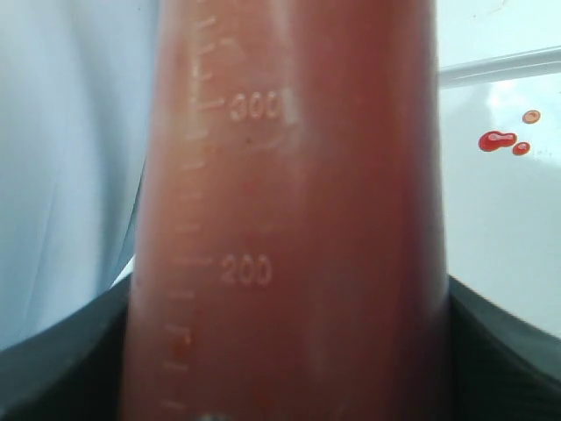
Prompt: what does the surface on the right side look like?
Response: it's a smooth, pale white surface with a few red drops on it.

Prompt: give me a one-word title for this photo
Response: measurements

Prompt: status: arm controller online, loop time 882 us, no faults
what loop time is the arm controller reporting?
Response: the loop time is 882 us.

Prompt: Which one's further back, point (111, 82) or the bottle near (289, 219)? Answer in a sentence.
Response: Of point (111, 82) and the bottle near (289, 219), the more remote from the camera is point (111, 82).

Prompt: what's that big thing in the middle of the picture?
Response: it's a reddish-brown container with raised measuring marks and numbers on it.

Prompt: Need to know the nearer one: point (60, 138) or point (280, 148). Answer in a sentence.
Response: Looking at point (60, 138) and point (280, 148), the camera sits closer to point (280, 148).

